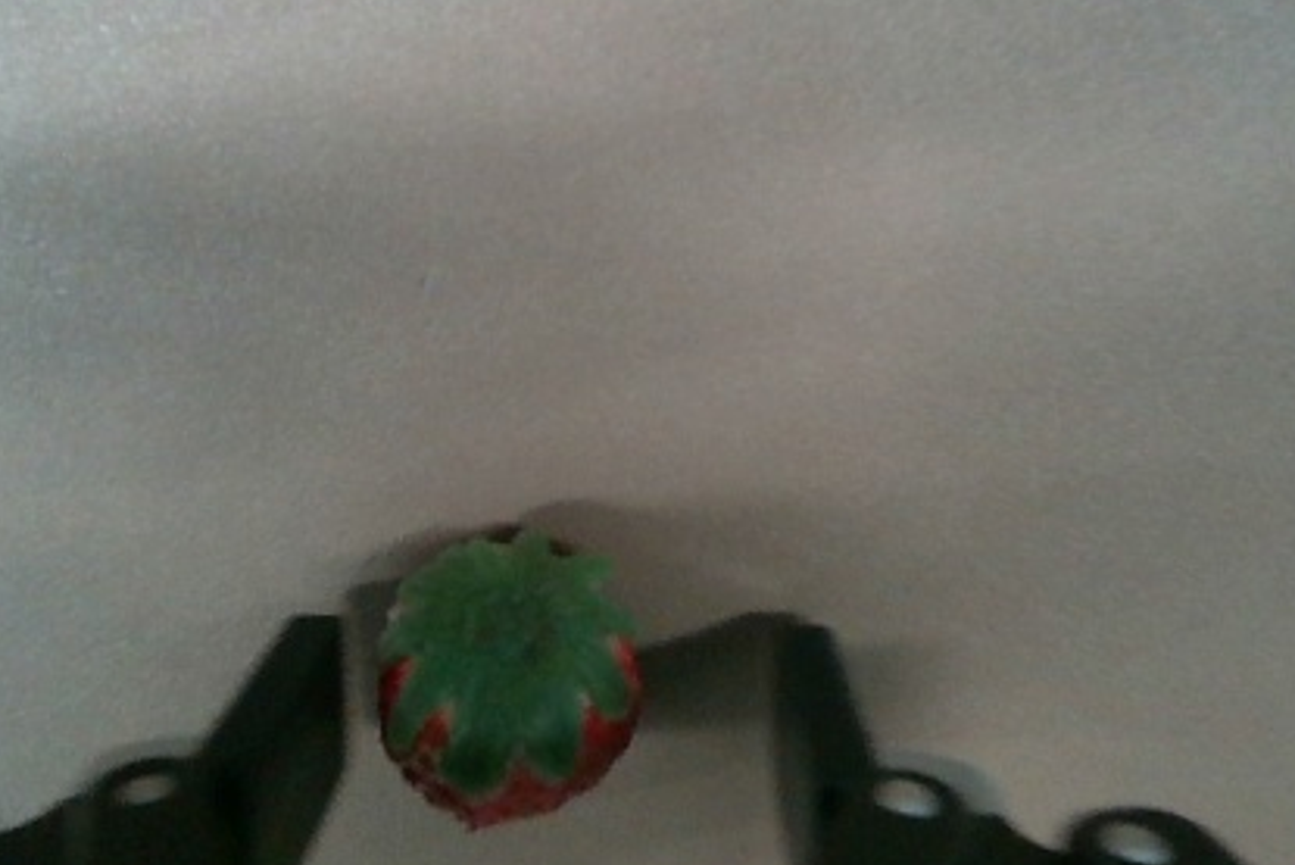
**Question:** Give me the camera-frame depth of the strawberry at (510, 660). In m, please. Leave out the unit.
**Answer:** 0.132

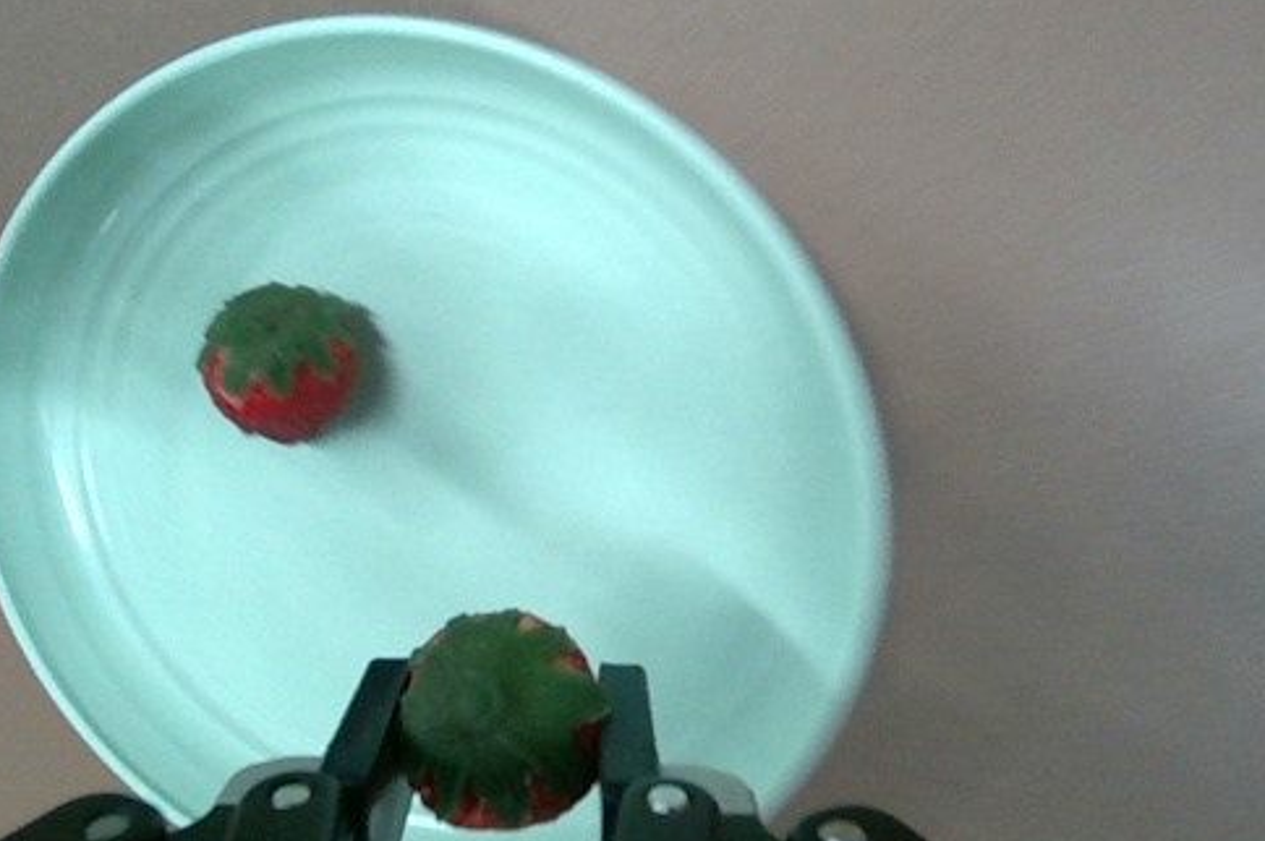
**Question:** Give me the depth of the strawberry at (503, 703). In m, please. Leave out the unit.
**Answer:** 0.143

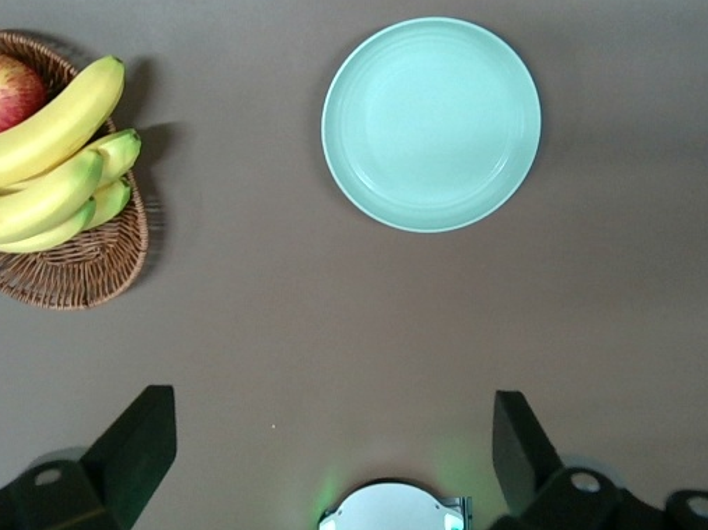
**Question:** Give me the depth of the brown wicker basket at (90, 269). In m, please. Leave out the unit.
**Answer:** 0.571

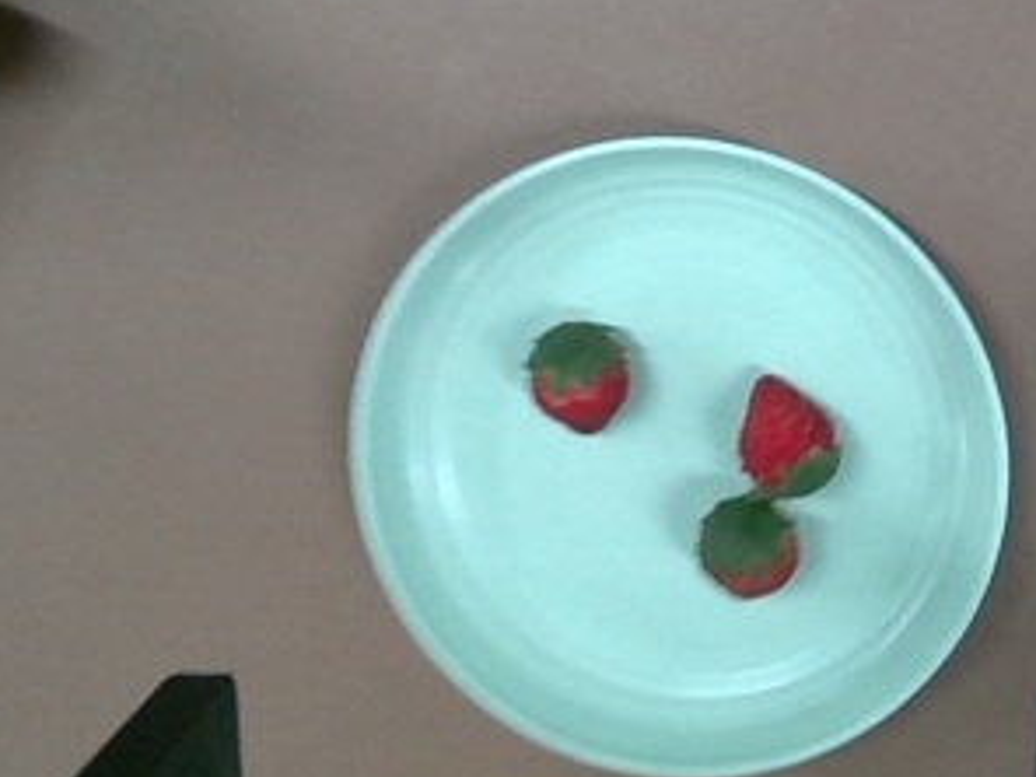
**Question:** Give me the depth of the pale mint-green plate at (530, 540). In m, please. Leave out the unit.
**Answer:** 0.439

